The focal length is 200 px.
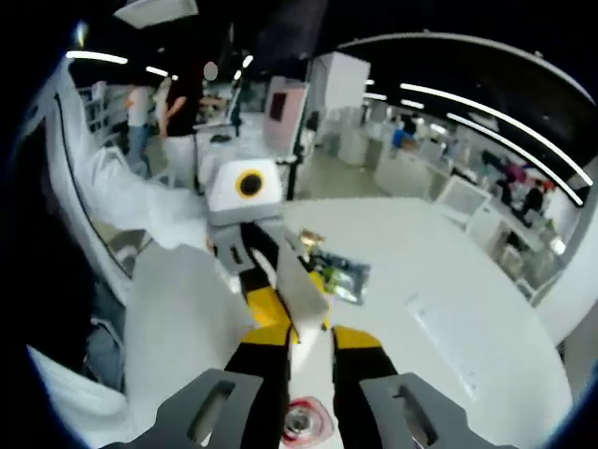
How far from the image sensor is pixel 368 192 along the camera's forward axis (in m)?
2.752

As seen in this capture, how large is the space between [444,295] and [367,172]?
3436 mm

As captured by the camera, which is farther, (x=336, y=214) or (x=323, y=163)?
(x=323, y=163)

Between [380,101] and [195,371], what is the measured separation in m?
5.331

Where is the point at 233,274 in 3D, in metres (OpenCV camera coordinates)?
(-0.063, 0.033, 0.151)

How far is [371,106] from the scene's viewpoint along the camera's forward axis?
3.839 m

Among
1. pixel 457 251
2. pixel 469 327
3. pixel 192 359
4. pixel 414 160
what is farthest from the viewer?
pixel 414 160

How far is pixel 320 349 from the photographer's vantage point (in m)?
0.284

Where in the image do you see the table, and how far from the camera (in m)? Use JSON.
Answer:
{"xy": [448, 281], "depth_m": 0.459}

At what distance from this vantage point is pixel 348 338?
0.305 ft

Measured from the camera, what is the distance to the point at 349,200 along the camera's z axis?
28.81 inches

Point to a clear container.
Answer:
[340, 273]

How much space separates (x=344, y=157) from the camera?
3692 mm

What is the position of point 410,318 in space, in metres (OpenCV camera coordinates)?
(0.209, 0.178, 0.352)

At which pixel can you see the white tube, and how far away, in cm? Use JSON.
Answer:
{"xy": [305, 284], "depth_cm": 11.4}

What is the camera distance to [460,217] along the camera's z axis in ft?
4.403

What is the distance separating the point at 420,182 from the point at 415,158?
0.331 metres

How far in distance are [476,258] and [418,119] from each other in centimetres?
442.1

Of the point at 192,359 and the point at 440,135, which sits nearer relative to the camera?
the point at 192,359

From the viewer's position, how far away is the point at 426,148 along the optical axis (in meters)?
2.668
